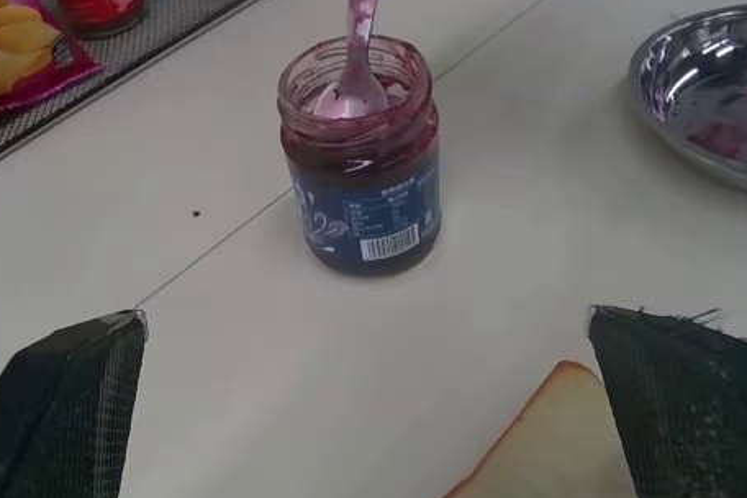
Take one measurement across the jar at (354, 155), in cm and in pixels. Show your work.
Actual size ≈ 5.5 cm
Edge pixels: (288, 159), (438, 152)
Apparent size = √((438 - 288)² + (159 - 152)²) = 150 px
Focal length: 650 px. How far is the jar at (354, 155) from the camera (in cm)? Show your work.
Depth = focal length · actual size / apparent size = 650 · 5.5 / 150 = 23.8 cm
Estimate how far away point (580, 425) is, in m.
0.199
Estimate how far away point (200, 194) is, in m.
0.320
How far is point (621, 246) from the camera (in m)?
0.260
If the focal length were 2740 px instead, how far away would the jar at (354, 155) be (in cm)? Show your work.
Depth = focal length · actual size / apparent size = 2740 · 5.5 / 150 = 100.5 cm
